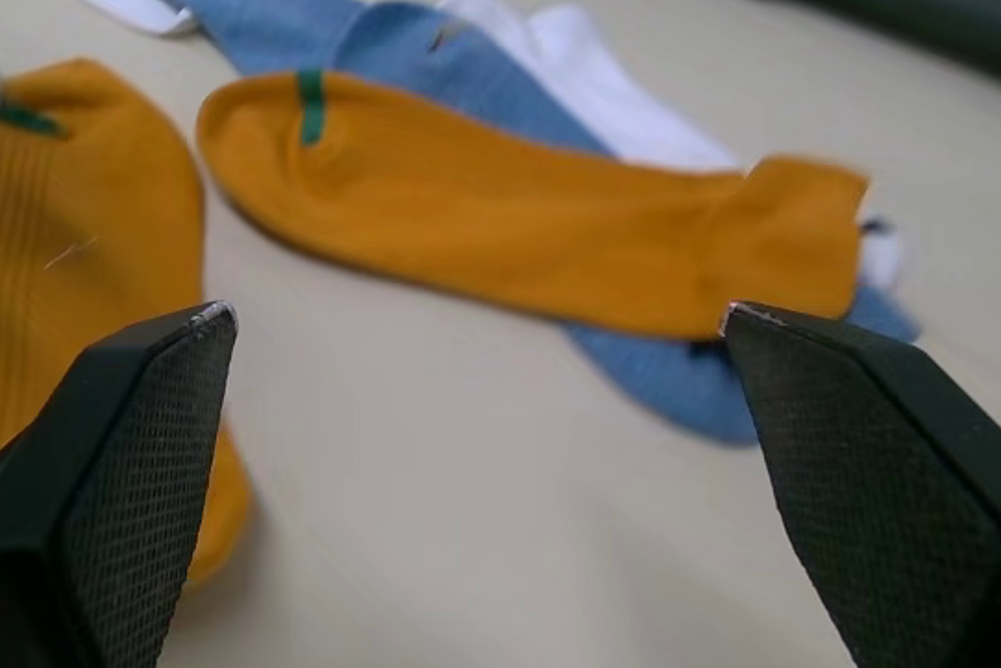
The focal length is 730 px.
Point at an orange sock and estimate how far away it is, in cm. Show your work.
Position in the image: (372, 178)
Opposite edges: (202, 151), (854, 272)
Size in the image = √((854 − 202)² + (272 − 151)²) = 663 px
Physical size ≈ 19.7 cm
Distance from the camera = focal length × physical size / size in the image = 730 × 19.7 / 663 = 21.7 cm
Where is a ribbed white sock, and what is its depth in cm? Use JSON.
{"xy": [557, 45], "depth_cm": 31.6}
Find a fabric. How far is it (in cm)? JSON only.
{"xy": [265, 12], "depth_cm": 30.1}
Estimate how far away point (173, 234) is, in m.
0.21
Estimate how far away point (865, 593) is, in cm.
7.1
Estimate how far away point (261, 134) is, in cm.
24.1
